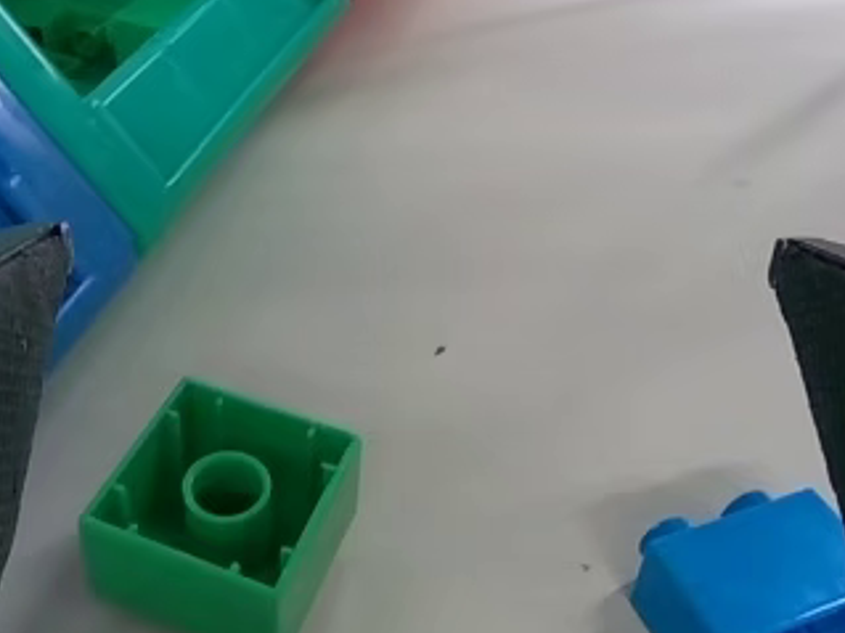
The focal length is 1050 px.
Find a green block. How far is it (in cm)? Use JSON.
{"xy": [218, 525], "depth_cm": 15.3}
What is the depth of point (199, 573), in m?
0.14
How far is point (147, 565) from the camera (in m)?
0.15
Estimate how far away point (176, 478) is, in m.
0.17
